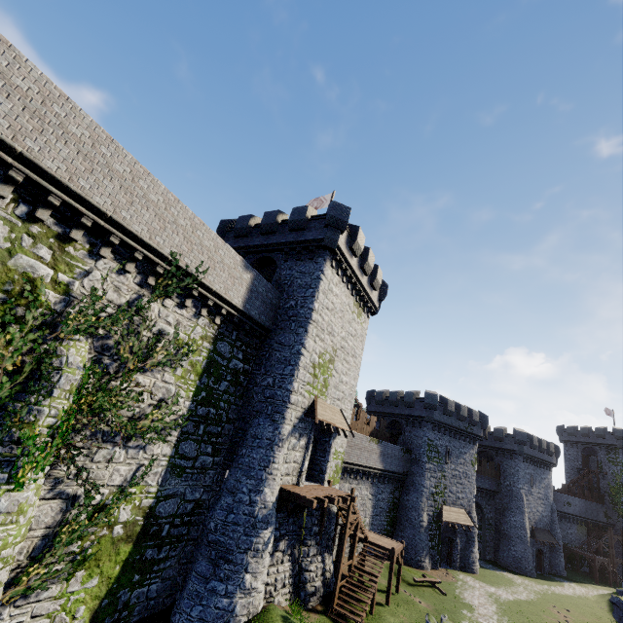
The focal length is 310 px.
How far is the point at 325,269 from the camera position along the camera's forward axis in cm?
2002

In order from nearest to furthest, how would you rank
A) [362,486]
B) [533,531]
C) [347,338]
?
[347,338], [362,486], [533,531]

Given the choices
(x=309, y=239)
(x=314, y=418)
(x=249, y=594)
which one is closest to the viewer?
(x=249, y=594)

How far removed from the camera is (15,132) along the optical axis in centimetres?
874

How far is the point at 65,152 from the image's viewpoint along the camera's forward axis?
32.1ft

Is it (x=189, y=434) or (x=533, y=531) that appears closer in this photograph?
(x=189, y=434)

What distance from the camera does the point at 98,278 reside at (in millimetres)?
11172

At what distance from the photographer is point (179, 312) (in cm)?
1412

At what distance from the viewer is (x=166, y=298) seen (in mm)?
13555

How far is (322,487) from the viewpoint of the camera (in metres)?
19.5

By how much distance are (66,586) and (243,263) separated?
47.0 ft

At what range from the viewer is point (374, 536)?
78.7 feet

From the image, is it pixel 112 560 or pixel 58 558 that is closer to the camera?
pixel 58 558

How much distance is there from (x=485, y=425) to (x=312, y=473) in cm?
2960

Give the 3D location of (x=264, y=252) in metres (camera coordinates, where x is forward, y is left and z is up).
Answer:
(22.72, 3.44, 4.30)

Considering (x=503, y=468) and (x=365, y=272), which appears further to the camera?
(x=503, y=468)

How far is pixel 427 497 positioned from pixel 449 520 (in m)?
3.24

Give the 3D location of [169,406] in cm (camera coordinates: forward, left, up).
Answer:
(1336, 607, -407)

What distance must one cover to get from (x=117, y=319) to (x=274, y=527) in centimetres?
1218

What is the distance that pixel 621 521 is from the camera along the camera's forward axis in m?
52.2

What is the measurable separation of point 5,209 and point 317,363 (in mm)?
15227

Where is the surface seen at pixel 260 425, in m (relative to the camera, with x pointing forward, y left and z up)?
(16.44, 2.70, -6.04)

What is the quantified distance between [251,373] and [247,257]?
30.4 ft
